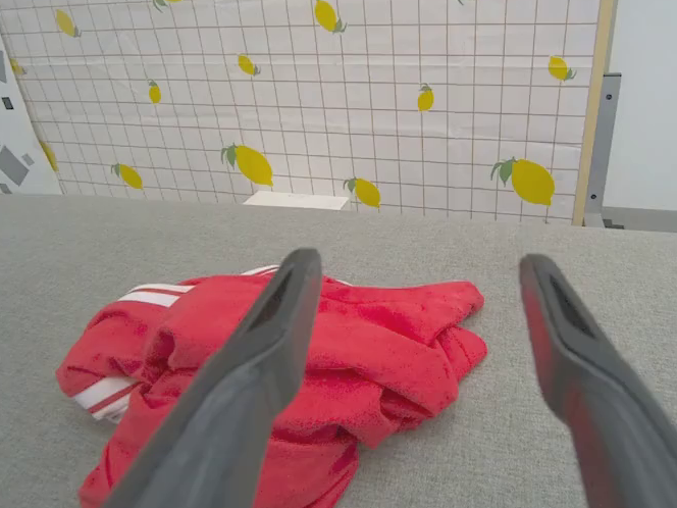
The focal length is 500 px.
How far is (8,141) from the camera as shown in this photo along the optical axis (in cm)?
132.5

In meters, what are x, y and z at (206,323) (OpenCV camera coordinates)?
(-0.057, 0.031, 0.234)

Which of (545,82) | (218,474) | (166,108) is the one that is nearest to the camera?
(218,474)

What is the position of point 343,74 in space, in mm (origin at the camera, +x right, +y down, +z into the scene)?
(10, -337, 934)

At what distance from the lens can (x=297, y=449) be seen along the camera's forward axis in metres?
0.220

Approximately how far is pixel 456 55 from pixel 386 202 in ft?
1.031

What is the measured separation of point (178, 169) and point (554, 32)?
845 mm

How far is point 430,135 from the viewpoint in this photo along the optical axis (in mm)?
932

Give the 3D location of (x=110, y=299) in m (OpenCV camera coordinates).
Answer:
(-0.166, 0.033, 0.397)

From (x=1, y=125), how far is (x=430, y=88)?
1.077 m

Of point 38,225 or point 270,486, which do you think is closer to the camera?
point 270,486

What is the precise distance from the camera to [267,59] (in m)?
0.973

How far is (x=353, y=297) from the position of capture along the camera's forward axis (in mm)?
304

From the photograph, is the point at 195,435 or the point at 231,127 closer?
the point at 195,435

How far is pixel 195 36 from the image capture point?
39.36 inches

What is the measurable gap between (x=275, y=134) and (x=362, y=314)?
2.700 ft

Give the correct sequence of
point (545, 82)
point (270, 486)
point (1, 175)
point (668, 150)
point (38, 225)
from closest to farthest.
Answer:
point (270, 486) → point (38, 225) → point (545, 82) → point (668, 150) → point (1, 175)

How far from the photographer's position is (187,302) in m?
0.250

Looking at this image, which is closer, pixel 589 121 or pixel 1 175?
pixel 589 121

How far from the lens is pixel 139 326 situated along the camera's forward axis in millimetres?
293

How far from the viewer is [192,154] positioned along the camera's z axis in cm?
115.3

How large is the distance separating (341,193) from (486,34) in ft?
1.421

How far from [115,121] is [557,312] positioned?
1258 millimetres
